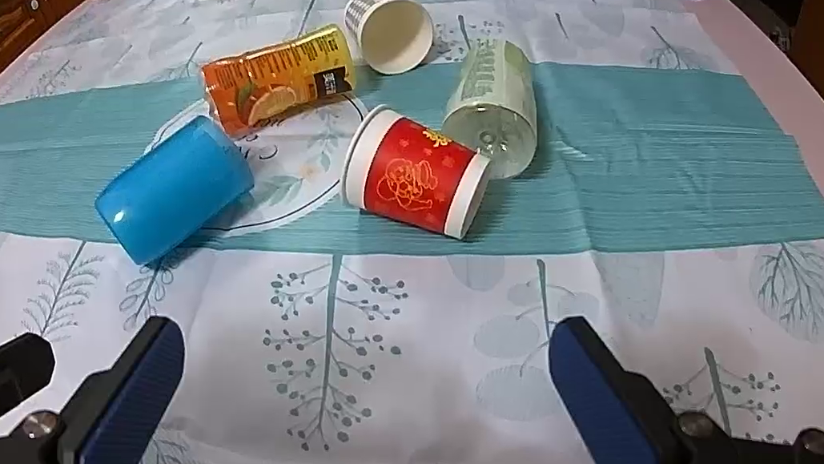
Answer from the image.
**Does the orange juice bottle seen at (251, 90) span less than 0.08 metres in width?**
Yep

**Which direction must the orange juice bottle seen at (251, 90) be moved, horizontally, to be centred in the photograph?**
right

